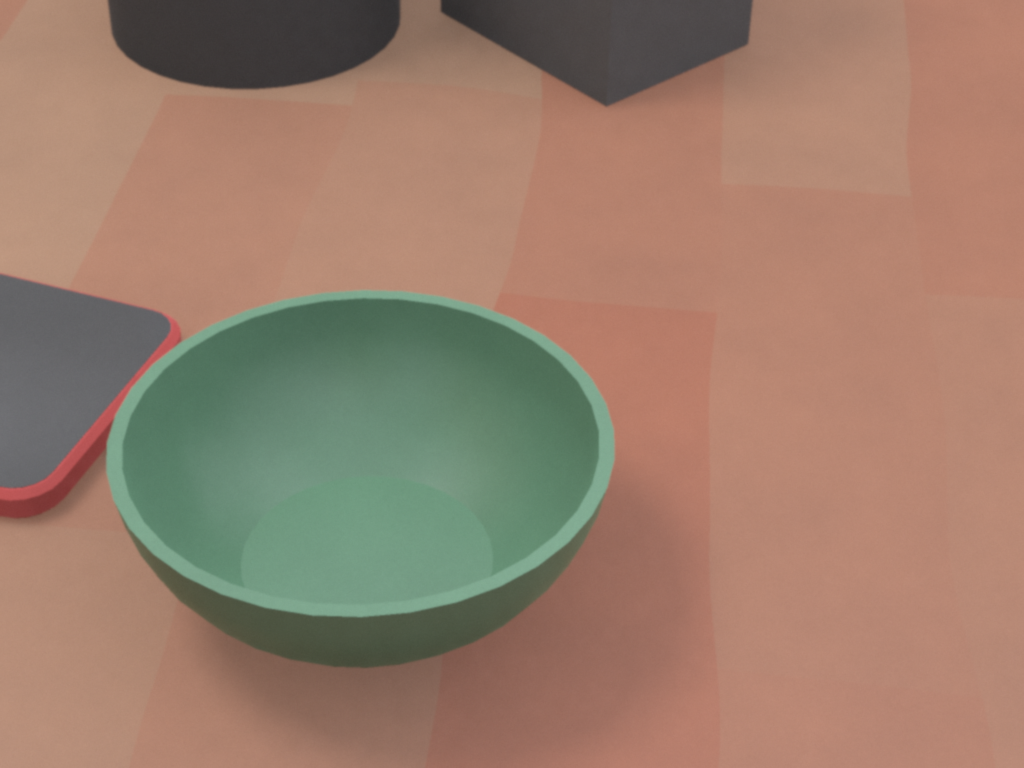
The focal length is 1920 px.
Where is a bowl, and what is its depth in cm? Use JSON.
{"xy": [361, 473], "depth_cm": 41.6}
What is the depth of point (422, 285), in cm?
47.9
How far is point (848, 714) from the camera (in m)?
0.37
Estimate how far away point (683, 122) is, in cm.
54.4
